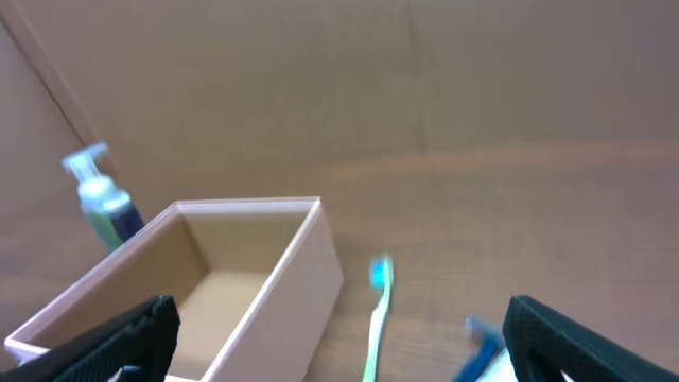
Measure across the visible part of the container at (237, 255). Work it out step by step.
Physical size: about 24.3 cm
Opposite edges: (63, 293), (340, 288)
Apparent size = sqrt((340 - 63)^2 + (293 - 288)^2) = 277 px
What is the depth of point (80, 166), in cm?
44.4
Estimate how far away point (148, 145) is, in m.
0.839
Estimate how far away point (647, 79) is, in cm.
47.2
